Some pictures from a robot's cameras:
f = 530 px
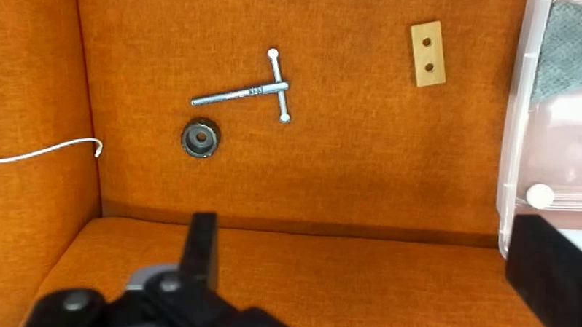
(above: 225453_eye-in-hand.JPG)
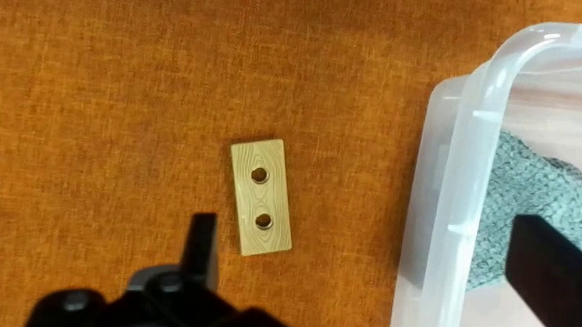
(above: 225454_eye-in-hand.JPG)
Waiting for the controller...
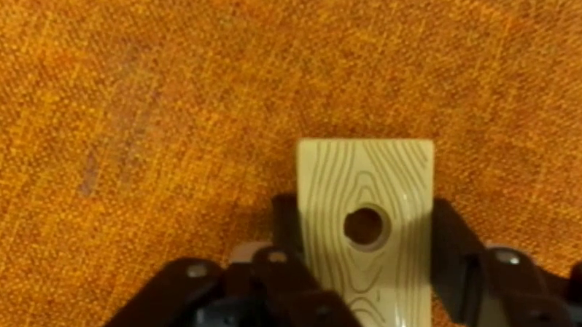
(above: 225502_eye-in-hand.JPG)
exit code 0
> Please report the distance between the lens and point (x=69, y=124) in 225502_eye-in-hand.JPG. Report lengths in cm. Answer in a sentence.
Measured from the camera, point (x=69, y=124) in 225502_eye-in-hand.JPG is 15.3 centimetres away.
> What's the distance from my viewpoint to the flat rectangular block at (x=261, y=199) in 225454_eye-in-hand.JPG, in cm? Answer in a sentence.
The distance between the camera and the flat rectangular block at (x=261, y=199) in 225454_eye-in-hand.JPG comes out to 41.5 centimetres.
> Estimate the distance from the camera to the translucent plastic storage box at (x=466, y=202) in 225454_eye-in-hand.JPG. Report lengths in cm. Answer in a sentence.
The translucent plastic storage box at (x=466, y=202) in 225454_eye-in-hand.JPG appears at a camera distance of 30.4 centimetres.
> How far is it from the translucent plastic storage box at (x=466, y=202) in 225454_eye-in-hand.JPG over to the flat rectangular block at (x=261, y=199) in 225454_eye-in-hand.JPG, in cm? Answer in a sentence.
The translucent plastic storage box at (x=466, y=202) in 225454_eye-in-hand.JPG and the flat rectangular block at (x=261, y=199) in 225454_eye-in-hand.JPG are 16.5 centimetres apart.
